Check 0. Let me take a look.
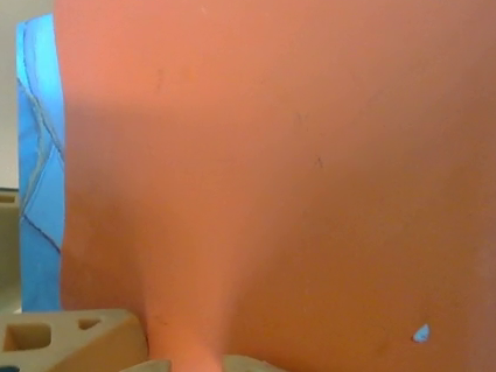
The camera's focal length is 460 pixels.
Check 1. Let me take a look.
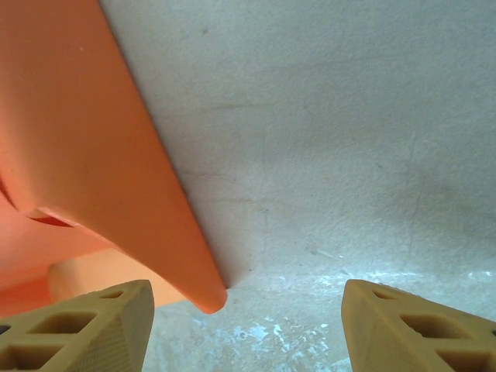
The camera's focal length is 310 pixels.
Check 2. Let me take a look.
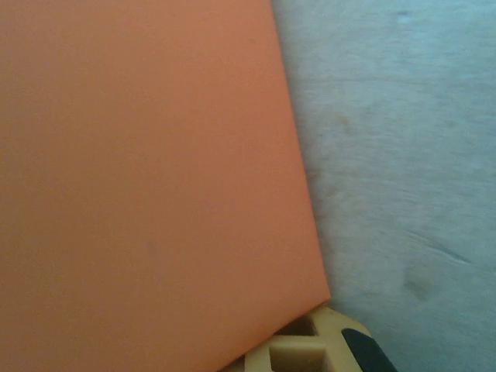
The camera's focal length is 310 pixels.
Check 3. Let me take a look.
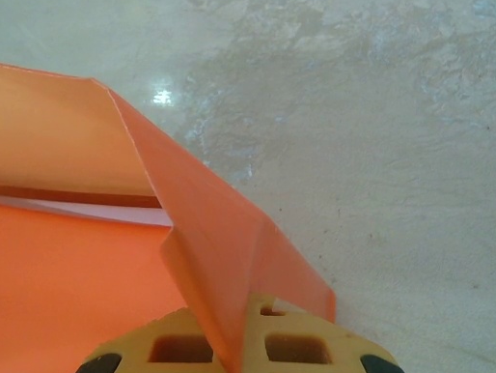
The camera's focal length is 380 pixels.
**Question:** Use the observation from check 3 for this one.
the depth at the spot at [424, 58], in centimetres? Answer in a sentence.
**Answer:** The spot at [424, 58] sits 27.2 cm from the camera.

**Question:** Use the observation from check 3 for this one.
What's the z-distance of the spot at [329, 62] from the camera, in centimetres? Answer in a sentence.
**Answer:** The camera sees the spot at [329, 62] at a depth of 29.6 cm.

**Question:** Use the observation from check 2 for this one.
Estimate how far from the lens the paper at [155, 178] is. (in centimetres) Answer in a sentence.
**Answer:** The estimated depth of the paper at [155, 178] from the camera is 4.8 cm.

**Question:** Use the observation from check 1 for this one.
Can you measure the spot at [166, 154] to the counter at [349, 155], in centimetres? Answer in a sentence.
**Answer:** Measured point to point, the spot at [166, 154] and the counter at [349, 155] are 9.4 cm apart.

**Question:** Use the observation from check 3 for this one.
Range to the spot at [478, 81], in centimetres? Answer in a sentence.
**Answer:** By my estimate, the spot at [478, 81] is 25.3 cm from the camera.

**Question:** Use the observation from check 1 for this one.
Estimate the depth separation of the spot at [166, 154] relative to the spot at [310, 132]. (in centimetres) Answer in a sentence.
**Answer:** How much farther the spot at [166, 154] is than the spot at [310, 132] from the camera: 3.8 cm.

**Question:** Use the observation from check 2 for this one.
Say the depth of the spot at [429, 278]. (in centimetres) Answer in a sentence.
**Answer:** The spot at [429, 278] is at a depth of 6.0 cm.

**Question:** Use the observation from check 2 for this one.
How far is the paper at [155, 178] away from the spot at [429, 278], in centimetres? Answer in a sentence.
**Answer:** The distance separating the paper at [155, 178] and the spot at [429, 278] is roughly 5.6 cm.

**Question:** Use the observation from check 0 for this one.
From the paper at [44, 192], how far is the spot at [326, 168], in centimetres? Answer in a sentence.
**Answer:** The distance of the paper at [44, 192] from the spot at [326, 168] is about 10.5 cm.

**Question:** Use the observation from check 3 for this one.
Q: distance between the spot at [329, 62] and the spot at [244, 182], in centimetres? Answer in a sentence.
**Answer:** The estimated distance from the spot at [244, 182] to the spot at [329, 62] is 11.7 cm.

